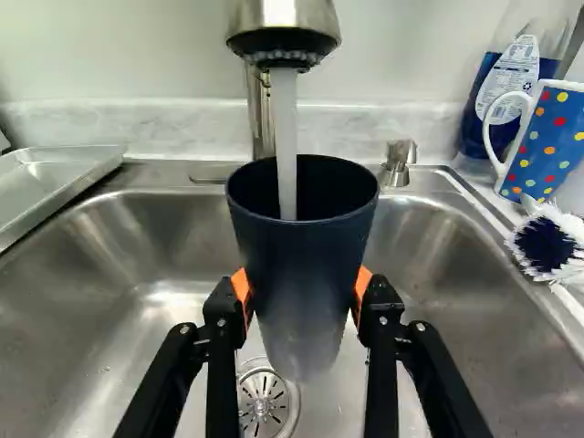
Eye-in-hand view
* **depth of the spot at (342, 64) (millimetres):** 336
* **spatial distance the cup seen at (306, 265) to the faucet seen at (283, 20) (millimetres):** 89
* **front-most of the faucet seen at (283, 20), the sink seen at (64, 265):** faucet
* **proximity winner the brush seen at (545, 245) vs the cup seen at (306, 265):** cup
